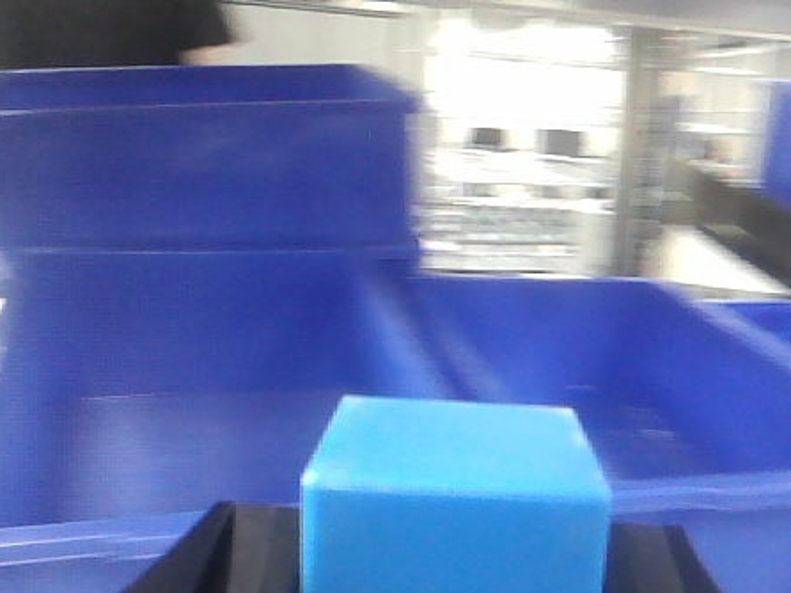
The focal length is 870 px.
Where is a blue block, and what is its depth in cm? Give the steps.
Location: (453, 553)
Endpoints: (301, 568), (604, 586)
Span in pixels = √((604 - 301)² + (586 - 568)²) = 304 px
Real span ≈ 3.5 cm
Depth = focal length × real span / span in pixels = 870 × 3.5 / 304 = 10.0 cm
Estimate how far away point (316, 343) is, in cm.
92.4
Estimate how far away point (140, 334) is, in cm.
90.9
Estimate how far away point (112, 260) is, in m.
0.879
